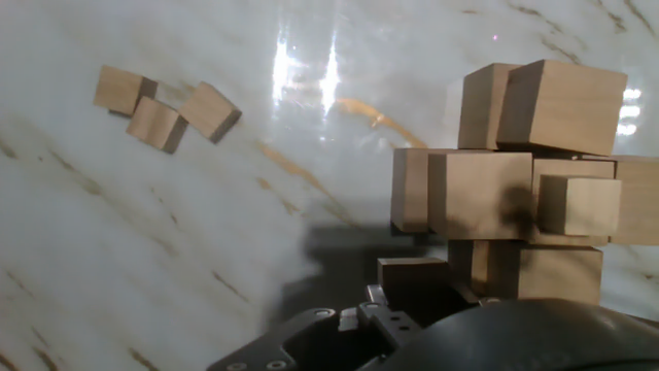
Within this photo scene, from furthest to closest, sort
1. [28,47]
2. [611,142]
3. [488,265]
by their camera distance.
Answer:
[28,47] → [488,265] → [611,142]

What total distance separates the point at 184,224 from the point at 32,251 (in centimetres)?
12.2

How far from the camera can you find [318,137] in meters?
0.371

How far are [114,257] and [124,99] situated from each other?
127 mm

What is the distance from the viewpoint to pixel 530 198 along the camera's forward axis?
0.269 m

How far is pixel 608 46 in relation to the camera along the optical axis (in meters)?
0.372

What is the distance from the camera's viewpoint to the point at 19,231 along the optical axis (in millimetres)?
370

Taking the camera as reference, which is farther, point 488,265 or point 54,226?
point 54,226

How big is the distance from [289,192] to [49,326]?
8.72 inches

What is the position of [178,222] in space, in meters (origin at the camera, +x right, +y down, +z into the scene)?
(-0.126, 0.028, 0.373)

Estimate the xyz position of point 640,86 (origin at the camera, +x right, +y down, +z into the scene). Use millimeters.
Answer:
(245, -81, 375)

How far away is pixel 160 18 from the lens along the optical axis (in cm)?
36.0

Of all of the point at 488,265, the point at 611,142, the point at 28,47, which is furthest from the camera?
the point at 28,47

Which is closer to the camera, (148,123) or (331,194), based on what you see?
(148,123)

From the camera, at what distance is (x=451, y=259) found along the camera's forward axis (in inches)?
14.61

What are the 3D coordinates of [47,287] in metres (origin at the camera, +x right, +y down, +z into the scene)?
(-0.231, 0.080, 0.374)

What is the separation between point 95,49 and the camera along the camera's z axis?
0.360 m

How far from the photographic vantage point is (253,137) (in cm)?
36.9

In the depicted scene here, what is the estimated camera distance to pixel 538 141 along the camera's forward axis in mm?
265

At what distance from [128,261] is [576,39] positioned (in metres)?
0.397

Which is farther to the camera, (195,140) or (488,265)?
(195,140)

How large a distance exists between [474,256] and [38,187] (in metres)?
0.336

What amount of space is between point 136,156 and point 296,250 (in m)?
0.146
